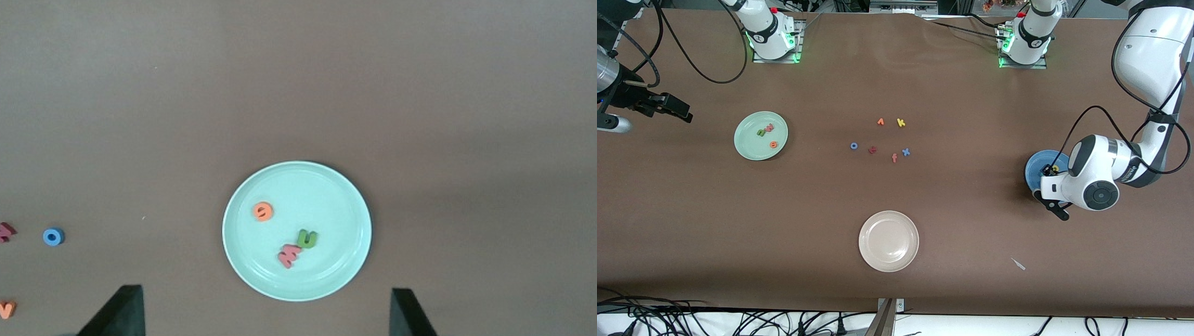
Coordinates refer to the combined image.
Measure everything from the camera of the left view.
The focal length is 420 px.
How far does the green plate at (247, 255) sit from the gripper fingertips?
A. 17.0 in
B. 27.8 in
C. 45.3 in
A
